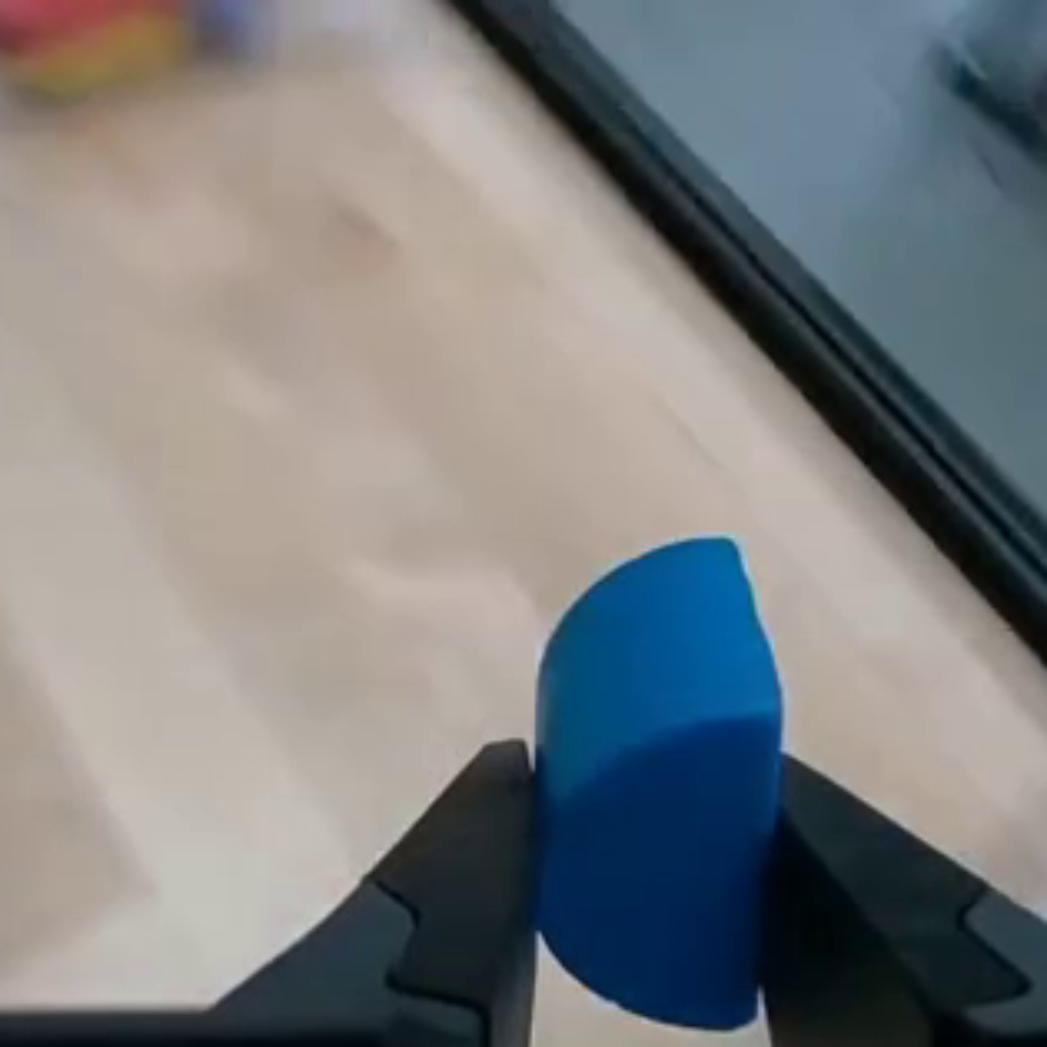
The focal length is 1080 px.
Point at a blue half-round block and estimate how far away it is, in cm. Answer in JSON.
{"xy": [656, 693], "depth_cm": 9.1}
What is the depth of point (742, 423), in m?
0.416
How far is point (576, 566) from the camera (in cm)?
36.0
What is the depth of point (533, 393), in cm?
39.5
